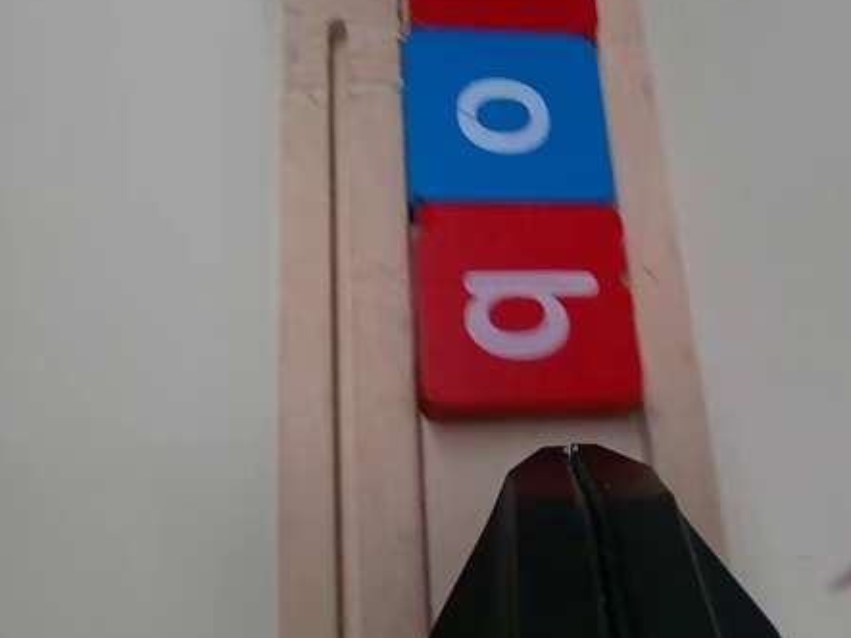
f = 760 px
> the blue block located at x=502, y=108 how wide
3.1 centimeters
